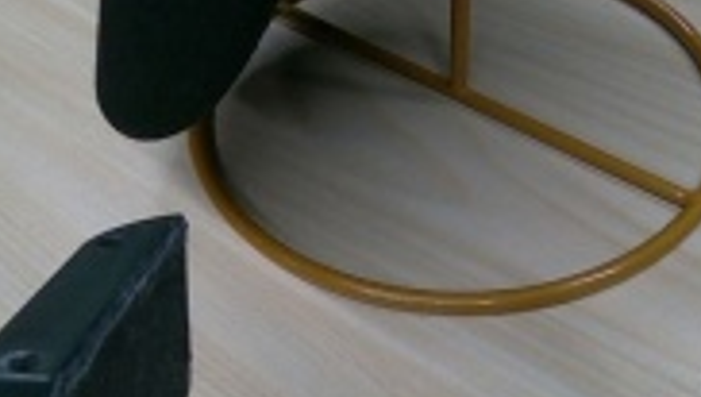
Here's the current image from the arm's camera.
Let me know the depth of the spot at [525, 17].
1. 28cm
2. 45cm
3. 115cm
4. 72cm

1

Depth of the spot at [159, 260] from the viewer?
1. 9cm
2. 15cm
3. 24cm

1

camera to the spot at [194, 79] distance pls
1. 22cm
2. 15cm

2

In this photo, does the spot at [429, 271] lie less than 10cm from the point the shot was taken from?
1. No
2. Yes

1

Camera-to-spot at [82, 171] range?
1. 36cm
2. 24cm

2

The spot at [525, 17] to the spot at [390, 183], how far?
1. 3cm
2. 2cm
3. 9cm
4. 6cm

3

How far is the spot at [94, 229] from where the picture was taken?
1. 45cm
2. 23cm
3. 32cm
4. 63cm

2

